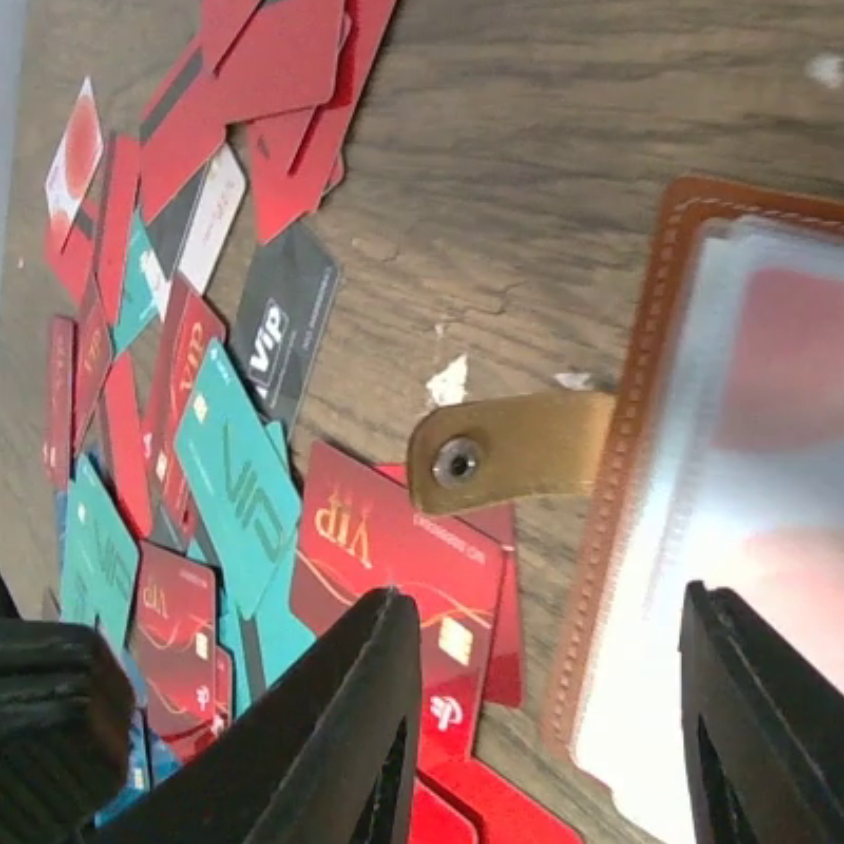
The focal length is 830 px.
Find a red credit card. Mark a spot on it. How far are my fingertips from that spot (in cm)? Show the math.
Where the fingertips would meet: at (549, 636), depth ≈ 9.5 cm
Red credit card: at (64, 328), depth ≈ 44.0 cm
Ahead = object depth − fingertip depth = 44.0 − 9.5 = 34.5 cm
Right of the fingertips ≈ -25.5 cm
Down from the fingertips ≈ -4.1 cm
Total distance = √(ahead² + right² + down²) = √(34.5² + (-25.5)² + (-4.1)²) = 43.1 cm
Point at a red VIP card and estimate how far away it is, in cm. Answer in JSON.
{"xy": [363, 539], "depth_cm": 22.2}
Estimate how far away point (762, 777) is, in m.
0.066
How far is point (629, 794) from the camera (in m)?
0.130
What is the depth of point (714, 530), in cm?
12.1
